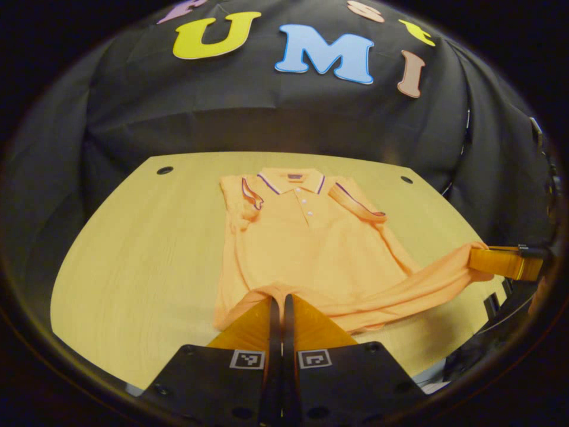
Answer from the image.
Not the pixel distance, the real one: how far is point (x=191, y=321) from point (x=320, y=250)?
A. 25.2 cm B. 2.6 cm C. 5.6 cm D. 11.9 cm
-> A
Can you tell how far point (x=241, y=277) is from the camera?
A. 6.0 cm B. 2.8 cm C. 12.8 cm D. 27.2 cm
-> D
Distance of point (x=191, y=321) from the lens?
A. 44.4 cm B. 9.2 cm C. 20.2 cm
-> C
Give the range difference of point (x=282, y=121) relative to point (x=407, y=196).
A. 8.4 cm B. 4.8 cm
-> A
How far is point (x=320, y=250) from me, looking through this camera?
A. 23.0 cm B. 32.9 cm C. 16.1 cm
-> B
